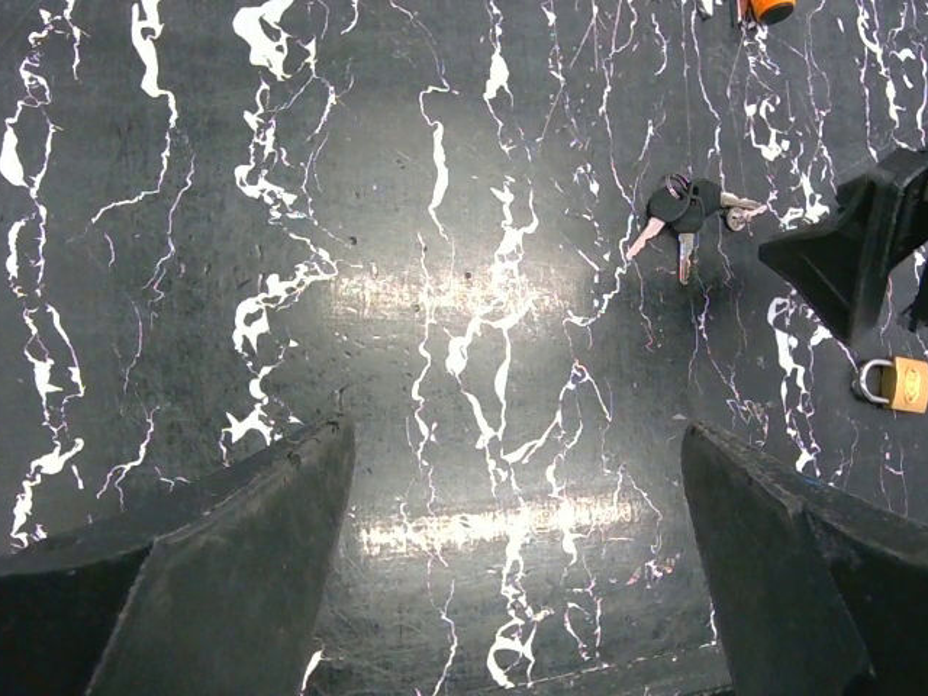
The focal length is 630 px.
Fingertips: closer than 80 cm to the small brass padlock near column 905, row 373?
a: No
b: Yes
b
